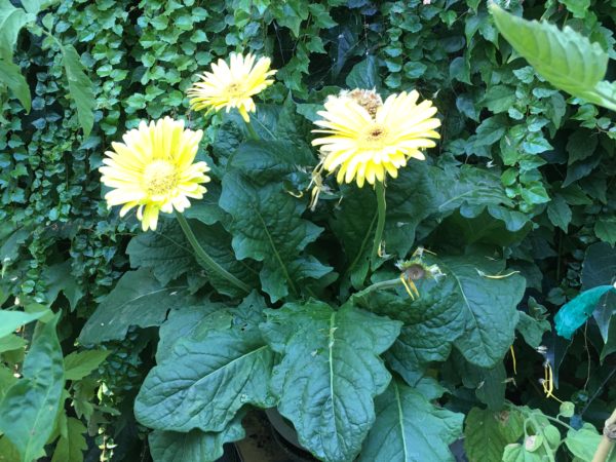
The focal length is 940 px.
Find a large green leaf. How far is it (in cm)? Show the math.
Location: (420, 207)
Edge pixels: (334, 230), (502, 187)
Size in the image = √((502 - 334)² + (230 - 187)²) = 173 px
Physical size ≈ 15.6 cm
Distance from the camera = focal length · physical size / size in the image = 940 · 15.6 / 173 = 84.8 cm
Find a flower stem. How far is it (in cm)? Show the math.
Location: (379, 222)
Edge pixels: (373, 268), (381, 182)
Size in the image = √((381 - 373)² + (268 - 182)²) = 86 px
Physical size ≈ 6.7 cm
Distance from the camera = focal length · physical size / size in the image = 940 · 6.7 / 86 = 73.2 cm
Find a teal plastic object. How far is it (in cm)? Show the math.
Location: (579, 310)
Edge pixels: (556, 332), (613, 285)
Size in the image = √((613 - 556)² + (332 - 285)²) = 74 px
Physical size ≈ 5.9 cm
Distance from the camera = focal length · physical size / size in the image = 940 · 5.9 / 74 = 74.9 cm
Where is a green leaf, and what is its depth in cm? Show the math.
Location: (453, 314)
Edge pixels: (387, 353), (523, 292)
Size in the image = √((523 - 387)² + (353 - 292)²) = 149 px
Physical size ≈ 12.4 cm
Distance from the camera = focal length · physical size / size in the image = 940 · 12.4 / 149 = 78.2 cm
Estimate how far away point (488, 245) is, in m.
0.869
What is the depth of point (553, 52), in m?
0.499
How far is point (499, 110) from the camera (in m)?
0.875
